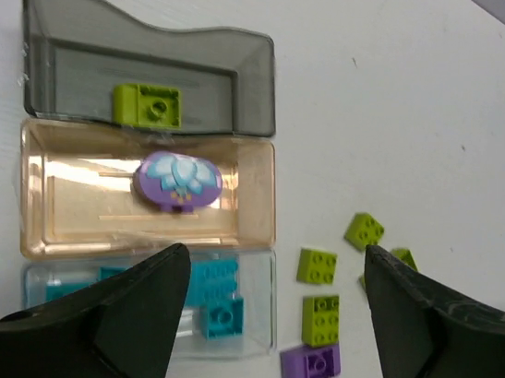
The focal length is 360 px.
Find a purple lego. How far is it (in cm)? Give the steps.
Pixel: (306, 365)
Opposite edges: (282, 367), (340, 363)
Size in the image = √((340 - 282)² + (367 - 363)²) = 58 px
Actual size ≈ 5.8 cm
Depth = focal length · actual size / size in the image = 360 · 5.8 / 58 = 36.0 cm
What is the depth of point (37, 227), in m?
0.221
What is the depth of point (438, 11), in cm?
47.9
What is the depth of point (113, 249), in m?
0.234
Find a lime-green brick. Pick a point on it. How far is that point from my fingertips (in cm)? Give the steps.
Where the fingertips would meet: at (275, 252), depth ≈ 14.9 cm
Lime-green brick: at (317, 267), depth ≈ 35.0 cm
Forward = object depth - fingertip depth = 35.0 - 14.9 = 20.1 cm
Right of the fingertips ≈ 3.3 cm
Down from the fingertips ≈ 3.7 cm
Total distance = √(forward² + right² + down²) = √(20.1² + 3.3² + 3.7²) = 20.7 cm
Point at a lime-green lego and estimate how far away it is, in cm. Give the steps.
Pixel: (320, 309)
Opposite edges: (320, 296), (320, 346)
Size in the image = 346 - 296 = 50 px
Actual size ≈ 4.7 cm
Depth = focal length · actual size / size in the image = 360 · 4.7 / 50 = 33.8 cm
